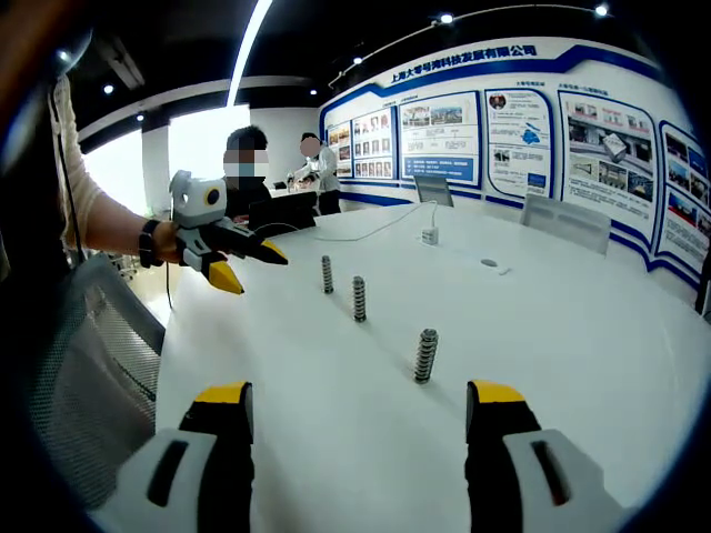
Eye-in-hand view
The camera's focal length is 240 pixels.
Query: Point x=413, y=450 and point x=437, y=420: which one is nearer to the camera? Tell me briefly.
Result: Point x=413, y=450 is nearer the lens.
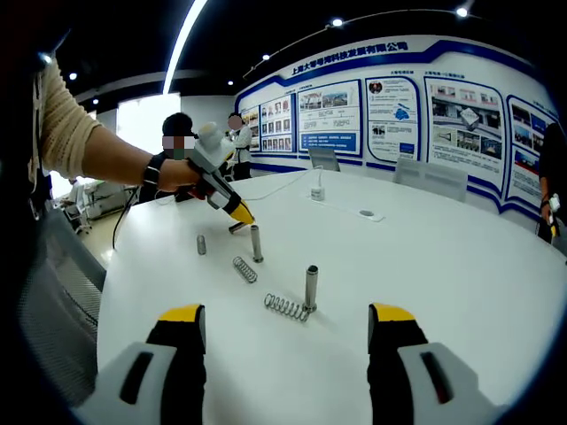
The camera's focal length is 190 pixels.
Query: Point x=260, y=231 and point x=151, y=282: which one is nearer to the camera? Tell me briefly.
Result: Point x=151, y=282 is nearer the lens.
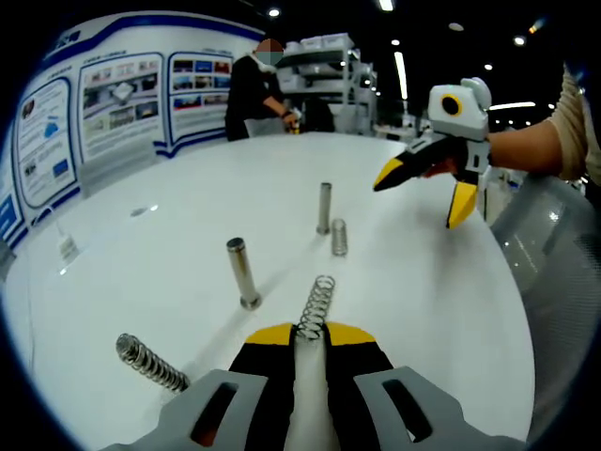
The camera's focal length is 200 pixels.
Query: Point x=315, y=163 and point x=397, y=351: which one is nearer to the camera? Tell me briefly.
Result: Point x=397, y=351 is nearer the lens.
